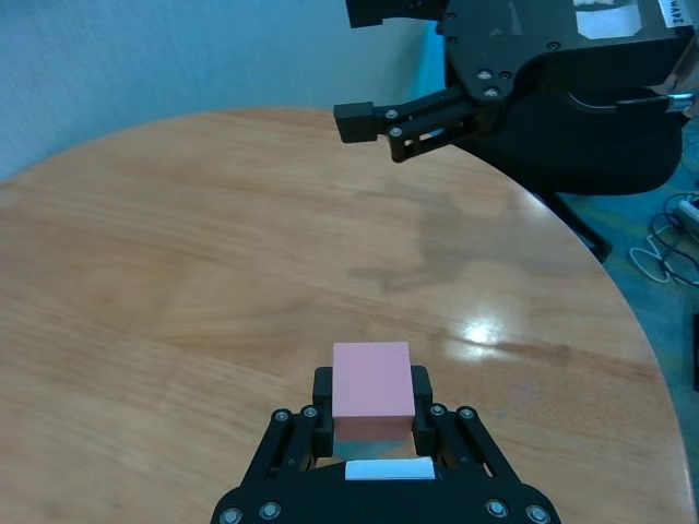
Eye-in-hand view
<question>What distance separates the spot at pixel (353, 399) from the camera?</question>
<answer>15.7 cm.</answer>
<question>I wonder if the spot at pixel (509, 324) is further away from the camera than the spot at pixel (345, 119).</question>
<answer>Yes.</answer>
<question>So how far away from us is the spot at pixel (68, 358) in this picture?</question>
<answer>29.2 cm.</answer>
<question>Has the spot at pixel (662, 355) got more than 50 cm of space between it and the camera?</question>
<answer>Yes.</answer>
